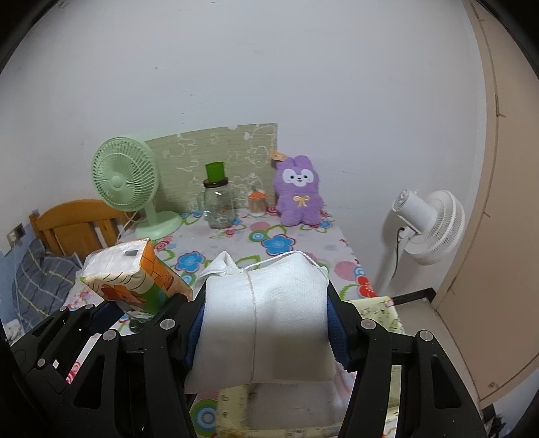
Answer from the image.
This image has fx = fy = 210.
As far as I can tell, the purple plush bunny is twenty-two inches from the camera.
As far as I can tell, the pale yellow patterned fabric bin is nine inches from the camera.
As far as I can tell, the white floor fan is twenty-two inches from the camera.
Side to side, the width of the purple plush bunny is about five inches.
